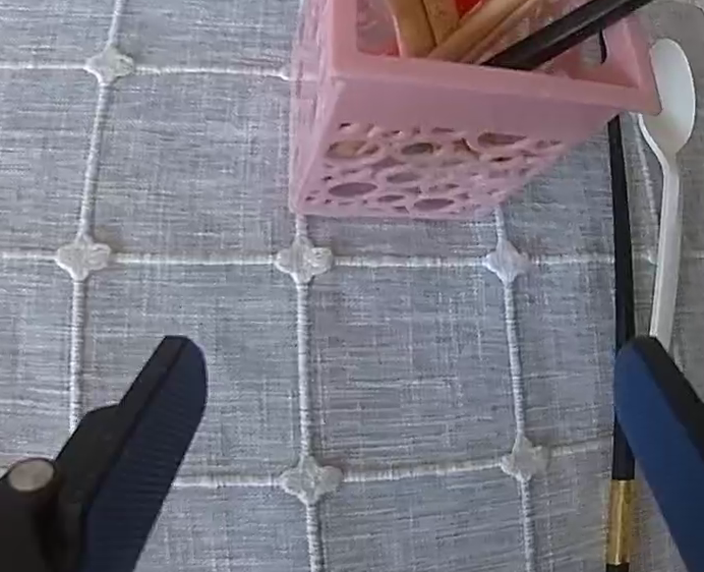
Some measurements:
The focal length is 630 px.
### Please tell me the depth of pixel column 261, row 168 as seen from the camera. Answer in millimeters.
Roughly 205 millimeters from the viewpoint.

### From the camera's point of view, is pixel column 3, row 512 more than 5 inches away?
no

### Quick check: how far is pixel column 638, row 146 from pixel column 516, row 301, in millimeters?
About 94 millimeters, straight-line.

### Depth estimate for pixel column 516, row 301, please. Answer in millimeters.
It's about 214 millimeters away.

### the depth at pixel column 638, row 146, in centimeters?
It's about 24.1 centimeters away.

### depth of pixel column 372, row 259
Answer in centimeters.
I'd estimate 20.7 centimeters.

